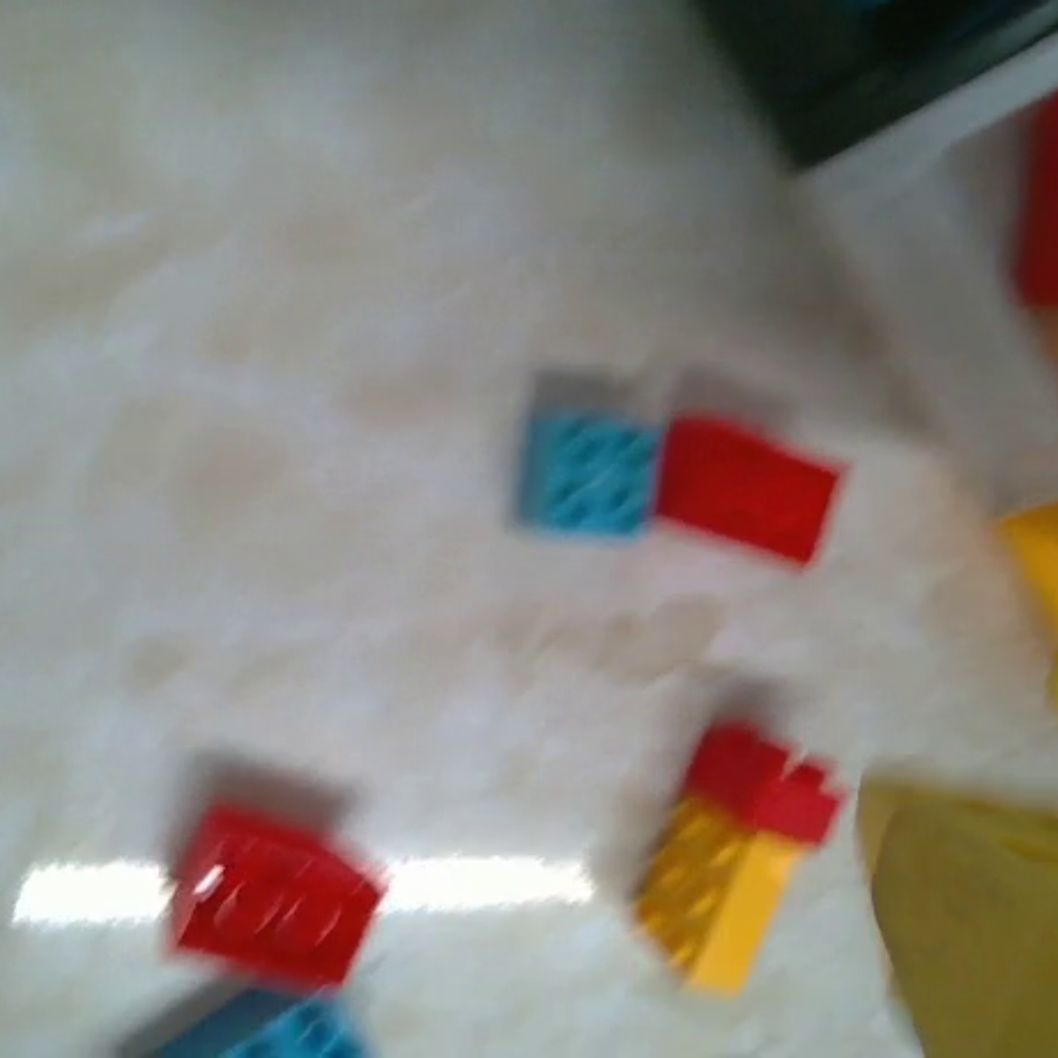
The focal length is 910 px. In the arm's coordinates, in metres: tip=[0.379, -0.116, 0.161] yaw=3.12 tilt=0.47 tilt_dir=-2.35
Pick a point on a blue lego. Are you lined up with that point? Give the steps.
Blue lego: at (589, 465)
Where the gripper would land: (233, 582)
Error right in the image: about 0.087 m
Error up in the image: about 0.031 m
Image right, in the arm's axes = (cos(yaw), sin(yaw)) = (cos(3.12), sin(3.12)) = (-1.000, 0.022)
Image up, in the arm's axes = (-sin(yaw), cos(yaw)) = (-0.022, -1.000)
Move = error right * image right + error up * image up = 0.087 * (-1.000, 0.022) + 0.031 * (-0.022, -1.000) = (-0.088, -0.029) m
Goal = tip + move = (0.379, -0.116) + (-0.088, -0.029) = (0.291, -0.145) m
Length of the move = sqrt((-0.088)^2 + (-0.029)^2) = 0.093 m
Lined up (within 0.02 m)? 0.093 >= 0.02, so no
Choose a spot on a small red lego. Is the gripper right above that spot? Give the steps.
Small red lego: at (739, 771)
Where the gripper would land: (233, 582)
Error right in the image: about 0.140 m
Error up in the image: about -0.059 m
Image right, in the arm's axes = (cos(yaw), sin(yaw)) = (cos(3.12), sin(3.12)) = (-1.000, 0.022)
Image up, in the arm's axes = (-sin(yaw), cos(yaw)) = (-0.022, -1.000)
Move = error right * image right + error up * image up = 0.140 * (-1.000, 0.022) + (-0.059) * (-0.022, -1.000) = (-0.139, 0.062) m
Goal = tip + move = (0.379, -0.116) + (-0.139, 0.062) = (0.240, -0.054) m
Length of the move = sqrt((-0.139)^2 + 0.062^2) = 0.152 m
Lined up (within 0.02 m)? 0.152 >= 0.02, so no
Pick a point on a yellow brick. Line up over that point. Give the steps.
Yellow brick: at (714, 886)
Where the gripper would land: (233, 582)
Error right in the image: about 0.131 m
Error up in the image: about -0.091 m
Image right, in the arm's axes = (cos(yaw), sin(yaw)) = (cos(3.12), sin(3.12)) = (-1.000, 0.022)
Image up, in the arm's axes = (-sin(yaw), cos(yaw)) = (-0.022, -1.000)
Move = error right * image right + error up * image up = 0.131 * (-1.000, 0.022) + (-0.091) * (-0.022, -1.000) = (-0.129, 0.094) m
Goal = tip + move = (0.379, -0.116) + (-0.129, 0.094) = (0.250, -0.022) m
Length of the move = sqrt((-0.129)^2 + 0.094^2) = 0.160 m
Lined up already (within 0.02 m)? 0.160 >= 0.02, so no
